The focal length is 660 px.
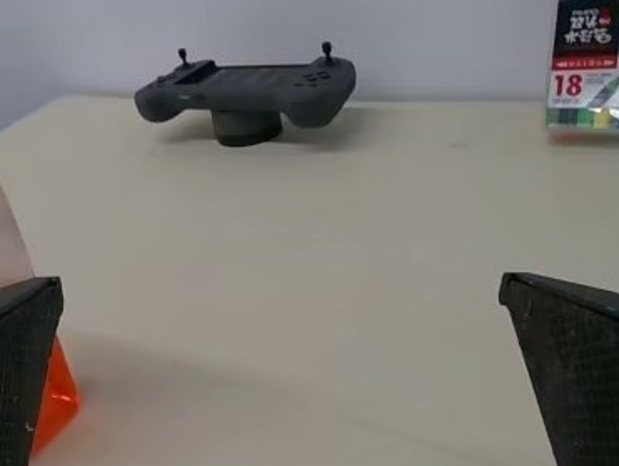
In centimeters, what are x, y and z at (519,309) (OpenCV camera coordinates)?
(3.1, 1.2, 10.4)

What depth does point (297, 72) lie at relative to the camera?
576 mm

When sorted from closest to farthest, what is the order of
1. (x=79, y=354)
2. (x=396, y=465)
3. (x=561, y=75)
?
(x=396, y=465) → (x=79, y=354) → (x=561, y=75)

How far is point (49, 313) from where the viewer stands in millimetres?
91

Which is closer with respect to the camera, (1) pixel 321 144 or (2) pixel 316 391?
(2) pixel 316 391

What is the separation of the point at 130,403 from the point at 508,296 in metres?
0.245

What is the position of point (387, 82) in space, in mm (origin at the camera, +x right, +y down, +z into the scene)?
(71, -139, 626)

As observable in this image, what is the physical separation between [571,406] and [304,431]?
0.685 feet

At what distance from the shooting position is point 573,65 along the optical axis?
48.5 cm

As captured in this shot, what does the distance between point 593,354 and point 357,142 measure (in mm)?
486

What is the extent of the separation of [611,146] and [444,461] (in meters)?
0.319

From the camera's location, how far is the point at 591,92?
0.482 metres

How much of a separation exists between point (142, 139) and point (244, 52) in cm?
13.9

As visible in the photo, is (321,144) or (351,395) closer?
(351,395)

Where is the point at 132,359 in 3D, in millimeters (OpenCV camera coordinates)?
(-94, 68, 341)

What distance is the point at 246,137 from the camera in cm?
59.2

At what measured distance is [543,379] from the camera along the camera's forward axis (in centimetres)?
9.7

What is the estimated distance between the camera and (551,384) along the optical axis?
94mm

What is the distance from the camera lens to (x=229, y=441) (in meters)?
0.284

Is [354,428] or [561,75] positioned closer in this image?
[354,428]

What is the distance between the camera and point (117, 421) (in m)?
0.301

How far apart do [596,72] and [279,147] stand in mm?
246

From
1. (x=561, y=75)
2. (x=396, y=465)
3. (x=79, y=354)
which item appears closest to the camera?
(x=396, y=465)
